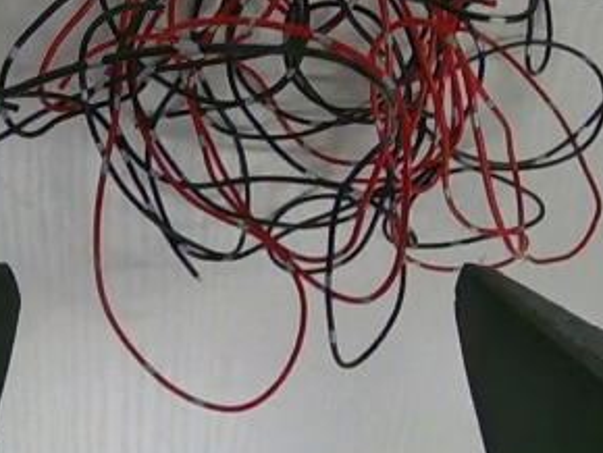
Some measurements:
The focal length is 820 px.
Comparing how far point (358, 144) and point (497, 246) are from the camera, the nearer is point (358, 144).
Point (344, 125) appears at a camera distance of 8.7in.
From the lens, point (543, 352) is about 4.2in away.
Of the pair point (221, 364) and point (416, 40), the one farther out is point (221, 364).
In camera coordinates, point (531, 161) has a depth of 9.8in.
